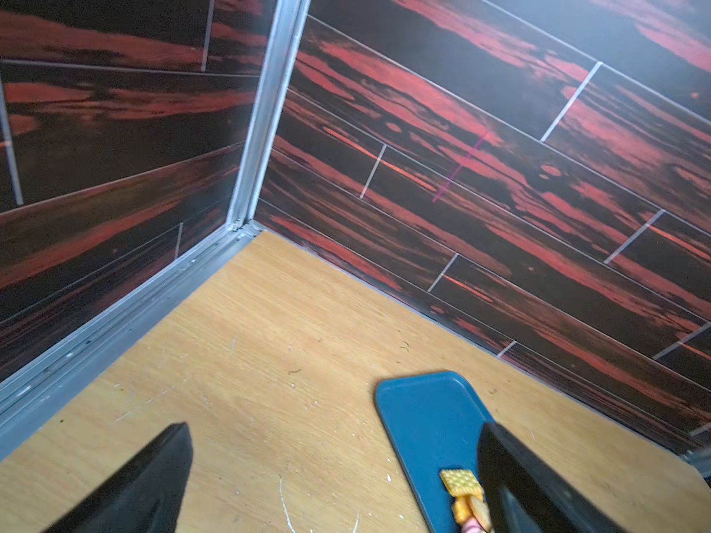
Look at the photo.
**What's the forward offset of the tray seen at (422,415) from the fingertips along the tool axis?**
I'd say 26.0 cm.

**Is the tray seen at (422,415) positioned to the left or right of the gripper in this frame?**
It's right for the tray seen at (422,415).

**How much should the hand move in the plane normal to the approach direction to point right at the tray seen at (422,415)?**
Move 14.7 cm right and 31.3 cm down.

